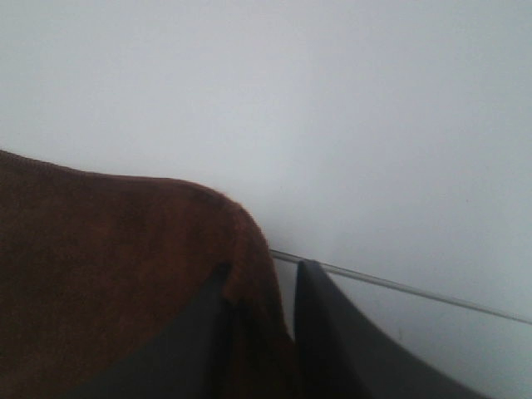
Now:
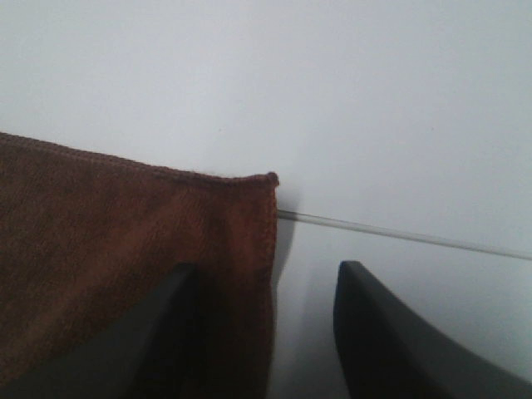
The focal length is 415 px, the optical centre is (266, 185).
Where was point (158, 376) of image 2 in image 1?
on the gripper
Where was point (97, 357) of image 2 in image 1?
on the gripper
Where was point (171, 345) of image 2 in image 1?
on the gripper
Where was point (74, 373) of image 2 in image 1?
on the gripper
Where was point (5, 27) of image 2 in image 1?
[87, 80]
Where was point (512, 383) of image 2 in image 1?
on the gripper
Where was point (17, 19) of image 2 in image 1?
[97, 73]
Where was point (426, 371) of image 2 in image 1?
on the gripper
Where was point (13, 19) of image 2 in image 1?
[94, 73]
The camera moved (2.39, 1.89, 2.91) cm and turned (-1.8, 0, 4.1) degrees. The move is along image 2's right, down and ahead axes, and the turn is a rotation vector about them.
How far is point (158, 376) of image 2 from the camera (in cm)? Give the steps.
Same point in image 1: it moves with the camera, so can't triangulate
Estimated depth ≈ 8.1 cm
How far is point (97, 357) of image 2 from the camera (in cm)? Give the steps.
Same point in image 1: it moves with the camera, so can't triangulate
Estimated depth ≈ 7.1 cm
